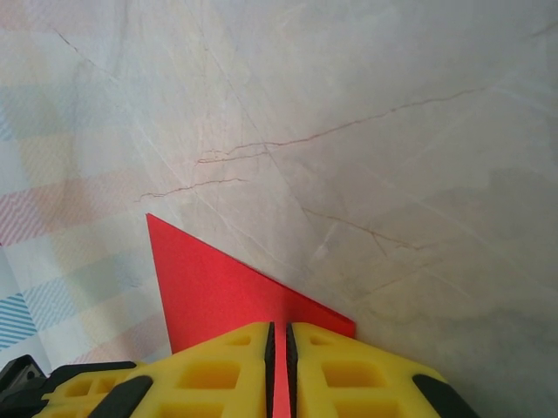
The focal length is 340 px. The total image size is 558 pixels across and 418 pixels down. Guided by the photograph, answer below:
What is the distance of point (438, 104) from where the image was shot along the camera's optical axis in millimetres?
53

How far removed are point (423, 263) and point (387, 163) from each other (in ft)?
0.07

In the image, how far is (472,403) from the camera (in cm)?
6.5

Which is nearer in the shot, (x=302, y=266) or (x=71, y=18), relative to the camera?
(x=302, y=266)

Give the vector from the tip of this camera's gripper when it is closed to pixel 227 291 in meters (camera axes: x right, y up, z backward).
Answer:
(-0.017, 0.009, -0.019)

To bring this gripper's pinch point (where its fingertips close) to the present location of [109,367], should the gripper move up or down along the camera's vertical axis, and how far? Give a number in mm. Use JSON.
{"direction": "down", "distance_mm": 45}

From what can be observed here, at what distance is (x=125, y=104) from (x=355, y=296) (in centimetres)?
10.1

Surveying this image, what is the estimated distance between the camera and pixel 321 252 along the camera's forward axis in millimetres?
79

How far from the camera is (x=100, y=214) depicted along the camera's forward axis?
17.5 cm

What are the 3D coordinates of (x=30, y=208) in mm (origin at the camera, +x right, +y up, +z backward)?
(-214, 2, -296)

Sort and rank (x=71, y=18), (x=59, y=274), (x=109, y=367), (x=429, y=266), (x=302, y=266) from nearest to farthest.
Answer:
(x=429, y=266), (x=302, y=266), (x=71, y=18), (x=109, y=367), (x=59, y=274)

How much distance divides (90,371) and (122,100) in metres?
0.14

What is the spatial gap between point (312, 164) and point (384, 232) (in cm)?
2.1

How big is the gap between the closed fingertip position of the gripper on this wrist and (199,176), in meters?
0.05

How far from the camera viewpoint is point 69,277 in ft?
0.90

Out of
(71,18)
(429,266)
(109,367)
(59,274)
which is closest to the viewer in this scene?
(429,266)

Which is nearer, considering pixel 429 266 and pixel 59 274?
pixel 429 266

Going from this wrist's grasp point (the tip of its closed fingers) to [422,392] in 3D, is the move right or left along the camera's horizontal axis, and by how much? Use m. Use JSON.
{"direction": "right", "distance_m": 0.023}

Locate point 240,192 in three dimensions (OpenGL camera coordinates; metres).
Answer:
(-0.009, 0.005, -0.093)

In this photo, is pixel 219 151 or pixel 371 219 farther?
pixel 219 151

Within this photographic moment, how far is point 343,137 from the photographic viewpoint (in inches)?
2.61

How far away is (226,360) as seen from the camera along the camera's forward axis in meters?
0.07

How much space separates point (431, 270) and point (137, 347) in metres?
0.19

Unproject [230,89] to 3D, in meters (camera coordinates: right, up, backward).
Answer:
(-0.011, 0.029, -0.083)

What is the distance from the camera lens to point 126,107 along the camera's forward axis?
12.1 cm

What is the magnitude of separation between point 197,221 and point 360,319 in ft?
0.20

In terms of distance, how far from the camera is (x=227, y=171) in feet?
0.31
